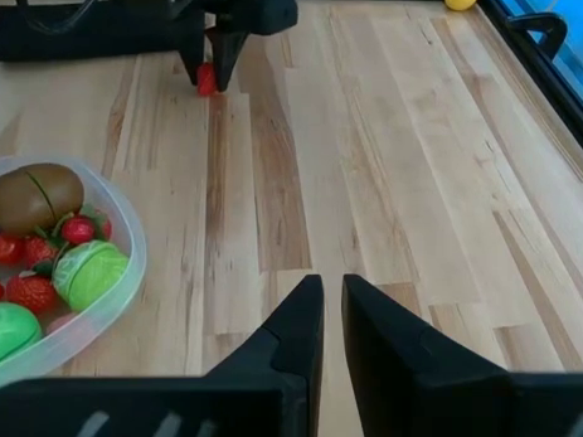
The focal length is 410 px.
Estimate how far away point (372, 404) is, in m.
0.077
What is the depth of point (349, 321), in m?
0.092
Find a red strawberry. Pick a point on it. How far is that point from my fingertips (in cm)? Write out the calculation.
Where the fingertips would meet: pixel (338, 291), depth ~ 10.9 cm
Red strawberry: pixel (29, 290), depth ~ 27.1 cm
Ahead = object depth - fingertip depth = 27.1 - 10.9 = 16.2 cm
Right of the fingertips ~ -19.2 cm
Down from the fingertips ~ 2.7 cm
Distance = sqrt(ahead**2 + right**2 + down**2) = sqrt(16.2**2 + (-19.2)**2 + 2.7**2) = 25.3 cm
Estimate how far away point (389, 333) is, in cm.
7.1
